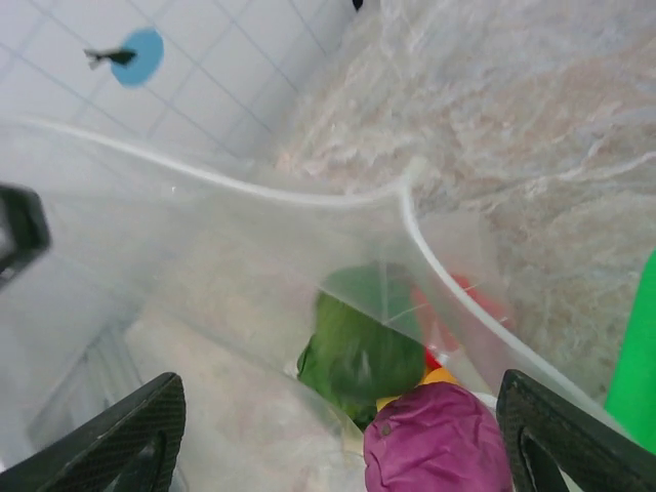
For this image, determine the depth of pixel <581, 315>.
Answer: About 29 centimeters
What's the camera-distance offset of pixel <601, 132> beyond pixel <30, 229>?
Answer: About 25 centimeters
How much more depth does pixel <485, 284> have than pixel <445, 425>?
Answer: About 16 centimeters
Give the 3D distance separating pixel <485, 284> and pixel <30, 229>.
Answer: About 32 centimeters
